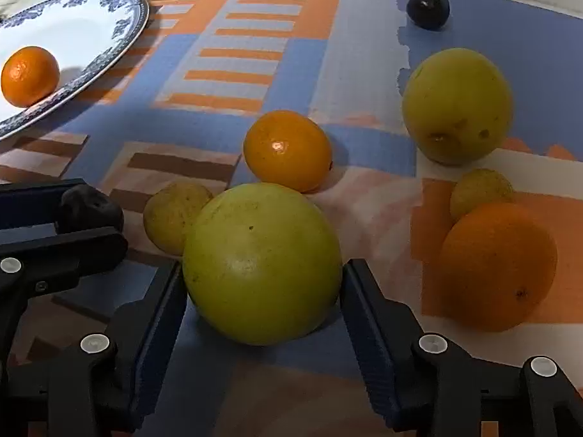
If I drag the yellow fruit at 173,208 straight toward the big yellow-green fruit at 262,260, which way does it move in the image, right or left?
right
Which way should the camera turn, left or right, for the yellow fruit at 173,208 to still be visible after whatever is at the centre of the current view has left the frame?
left
